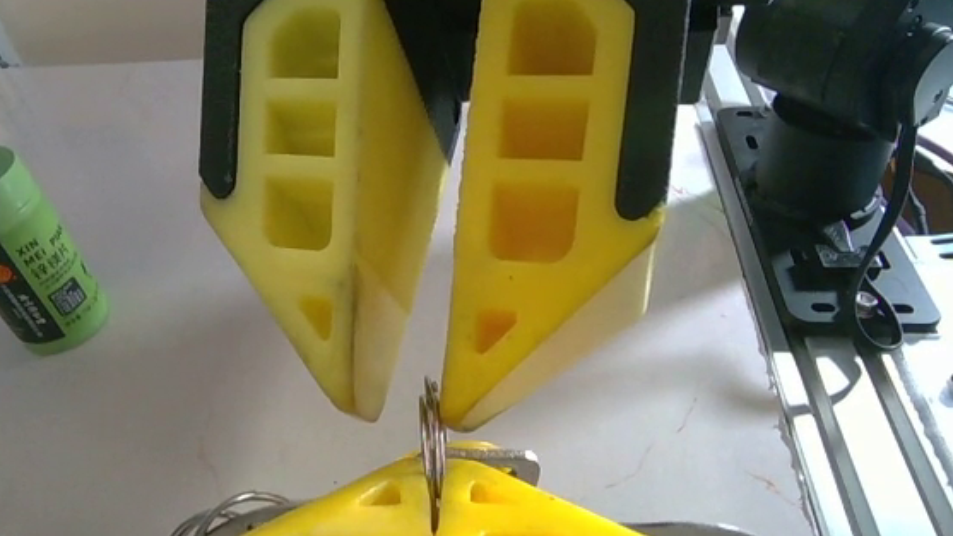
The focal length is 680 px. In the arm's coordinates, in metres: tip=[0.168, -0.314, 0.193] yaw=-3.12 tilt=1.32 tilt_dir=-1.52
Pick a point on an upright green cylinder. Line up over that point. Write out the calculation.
Upright green cylinder: at (12, 249)
Spot straight below the gripper: (438, 497)
Offset right in the picture: about -0.220 m
Offset up in the picture: about 0.200 m
Picture right, in the arm's axes = (cos(yaw), sin(yaw)) = (cos(-3.12), sin(-3.12)) = (-1.000, -0.022)
Picture up, in the arm's axes = (-sin(yaw), cos(yaw)) = (0.022, -1.000)
Move = offset right * picture right + offset up * picture up = -0.220 * (-1.000, -0.022) + 0.200 * (0.022, -1.000) = (0.224, -0.195) m
Target = tip + move = (0.168, -0.314) + (0.224, -0.195) = (0.392, -0.509) m
Distance to move = sqrt(0.224^2 + (-0.195)^2) = 0.297 m
Lined up before moving (within 0.02 m)? 0.297 >= 0.02, so no
